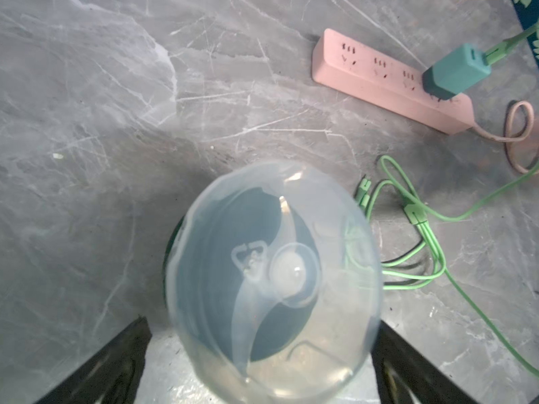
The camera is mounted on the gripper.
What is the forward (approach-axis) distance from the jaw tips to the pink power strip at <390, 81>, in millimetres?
About 224 mm.
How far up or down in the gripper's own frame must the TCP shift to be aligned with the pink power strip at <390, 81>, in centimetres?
8.8 cm up.
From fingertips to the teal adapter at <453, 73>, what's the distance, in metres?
About 0.314 m.
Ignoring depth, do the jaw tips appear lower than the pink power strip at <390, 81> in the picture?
Yes.
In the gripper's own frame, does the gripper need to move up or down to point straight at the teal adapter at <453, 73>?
Up.
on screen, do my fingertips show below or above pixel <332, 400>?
Above.
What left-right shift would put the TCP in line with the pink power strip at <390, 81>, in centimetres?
14.6 cm right.
